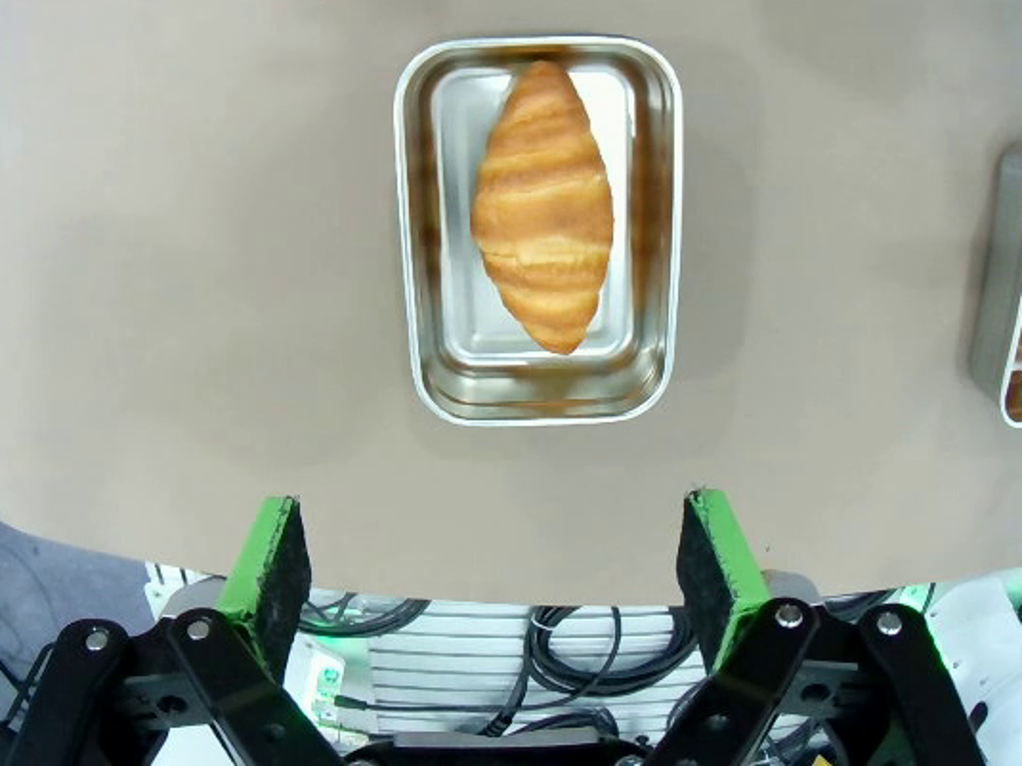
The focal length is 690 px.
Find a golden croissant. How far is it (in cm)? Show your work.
Position in the image: (543, 216)
Edge pixels: (525, 328), (567, 75)
Size in pixels = sqrt((567 - 525)**2 + (328 - 75)**2) = 256 px
Physical size ~ 12.6 cm
Distance = focal length * physical size / size in pixels = 690 * 12.6 / 256 = 34.0 cm
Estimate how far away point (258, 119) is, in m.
0.35
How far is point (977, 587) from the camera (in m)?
0.61
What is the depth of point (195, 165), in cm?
35.7
